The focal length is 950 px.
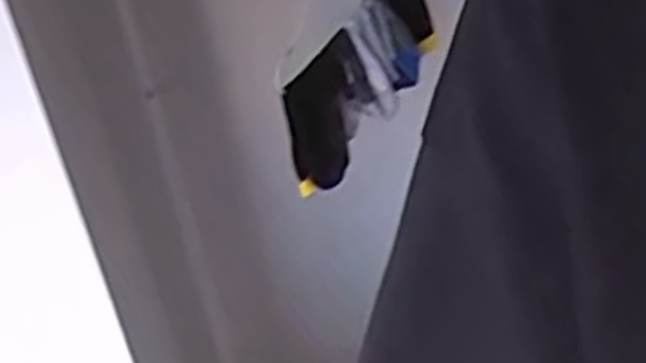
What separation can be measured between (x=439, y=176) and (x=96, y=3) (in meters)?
0.917

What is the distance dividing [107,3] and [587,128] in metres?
1.023

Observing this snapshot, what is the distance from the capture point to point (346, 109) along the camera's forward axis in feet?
3.765

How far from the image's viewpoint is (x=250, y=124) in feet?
4.952

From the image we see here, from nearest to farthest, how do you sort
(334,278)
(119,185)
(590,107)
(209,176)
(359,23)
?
(590,107) → (359,23) → (119,185) → (209,176) → (334,278)

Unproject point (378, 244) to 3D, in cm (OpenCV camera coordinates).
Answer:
(10.9, 12.3, 185.4)

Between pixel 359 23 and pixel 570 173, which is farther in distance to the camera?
pixel 359 23

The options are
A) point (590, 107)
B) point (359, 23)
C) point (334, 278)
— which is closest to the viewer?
point (590, 107)

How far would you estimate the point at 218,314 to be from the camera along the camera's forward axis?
160.0cm

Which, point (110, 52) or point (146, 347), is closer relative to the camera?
point (110, 52)

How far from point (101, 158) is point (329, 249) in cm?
63.1

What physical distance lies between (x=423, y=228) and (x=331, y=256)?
1.458 m

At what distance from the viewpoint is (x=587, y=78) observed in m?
0.226

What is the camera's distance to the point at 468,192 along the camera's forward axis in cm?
28.7

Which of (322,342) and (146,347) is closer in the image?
(146,347)

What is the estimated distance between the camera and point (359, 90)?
45.25 inches

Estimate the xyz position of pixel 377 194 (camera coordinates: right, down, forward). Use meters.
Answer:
(0.104, 0.024, 1.821)

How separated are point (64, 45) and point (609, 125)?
959 millimetres

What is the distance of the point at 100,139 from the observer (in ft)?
3.988

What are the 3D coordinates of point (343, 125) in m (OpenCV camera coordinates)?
(0.024, -0.066, 1.125)

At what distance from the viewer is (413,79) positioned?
1227 millimetres

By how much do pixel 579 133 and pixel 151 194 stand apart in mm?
1174

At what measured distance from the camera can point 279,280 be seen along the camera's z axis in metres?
1.686
